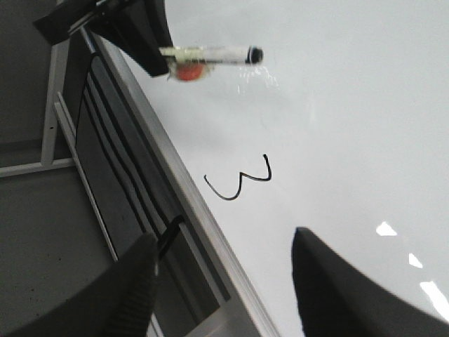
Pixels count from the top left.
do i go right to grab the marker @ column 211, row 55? no
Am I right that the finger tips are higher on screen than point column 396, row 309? yes
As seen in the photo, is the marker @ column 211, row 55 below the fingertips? no
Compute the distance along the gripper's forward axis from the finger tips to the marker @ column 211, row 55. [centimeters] 19.9 cm
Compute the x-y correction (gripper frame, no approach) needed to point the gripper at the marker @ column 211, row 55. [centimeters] left 1.1 cm / up 5.2 cm
